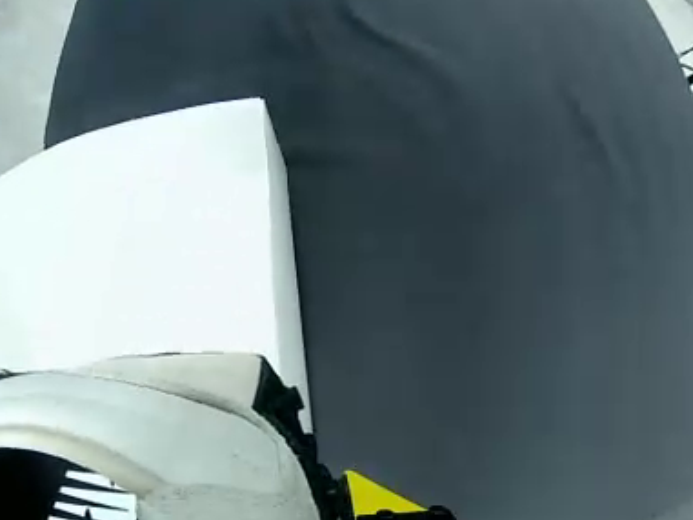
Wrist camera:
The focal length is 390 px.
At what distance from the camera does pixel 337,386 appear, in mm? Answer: 346
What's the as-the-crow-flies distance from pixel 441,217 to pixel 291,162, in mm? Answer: 153
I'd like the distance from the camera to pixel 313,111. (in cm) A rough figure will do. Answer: 37
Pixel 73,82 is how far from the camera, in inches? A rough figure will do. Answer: 15
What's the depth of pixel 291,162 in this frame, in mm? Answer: 368
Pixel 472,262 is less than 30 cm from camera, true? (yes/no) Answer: no
